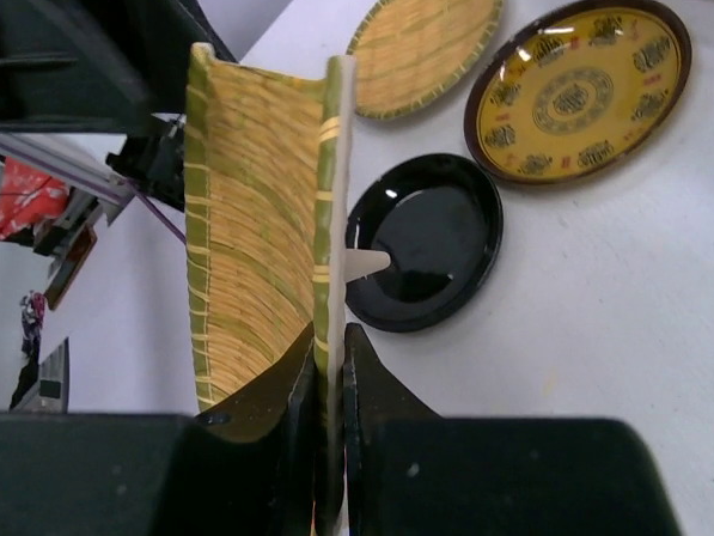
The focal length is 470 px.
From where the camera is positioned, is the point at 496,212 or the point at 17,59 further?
the point at 496,212

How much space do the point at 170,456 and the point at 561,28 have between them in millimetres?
418

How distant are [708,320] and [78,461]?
0.975 feet

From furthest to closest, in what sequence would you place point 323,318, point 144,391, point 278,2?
point 278,2, point 144,391, point 323,318

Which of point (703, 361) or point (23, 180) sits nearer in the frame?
point (703, 361)

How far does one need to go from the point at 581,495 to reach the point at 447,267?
327 millimetres

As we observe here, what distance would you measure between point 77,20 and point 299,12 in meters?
0.57

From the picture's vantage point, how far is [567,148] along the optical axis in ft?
1.07

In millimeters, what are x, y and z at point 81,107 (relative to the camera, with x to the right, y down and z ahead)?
(-102, -60, 173)

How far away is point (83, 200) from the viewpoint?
36.56 inches

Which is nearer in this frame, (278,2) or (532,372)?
(532,372)

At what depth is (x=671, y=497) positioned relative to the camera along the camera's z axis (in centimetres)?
22.9

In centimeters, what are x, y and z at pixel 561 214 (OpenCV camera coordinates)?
(13.9, -3.6, 31.7)

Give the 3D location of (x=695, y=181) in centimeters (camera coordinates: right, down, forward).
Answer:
(19.8, -5.1, 27.3)

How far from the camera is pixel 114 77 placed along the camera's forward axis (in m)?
0.16

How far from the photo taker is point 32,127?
0.19 meters

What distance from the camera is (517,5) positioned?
406 mm

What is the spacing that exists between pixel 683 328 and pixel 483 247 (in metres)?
0.13

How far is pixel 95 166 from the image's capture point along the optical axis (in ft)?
2.46

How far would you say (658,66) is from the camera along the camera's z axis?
305 mm

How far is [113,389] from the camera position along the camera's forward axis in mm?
630

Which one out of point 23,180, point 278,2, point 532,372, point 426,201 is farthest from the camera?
point 23,180

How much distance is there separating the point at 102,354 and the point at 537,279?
63.6cm
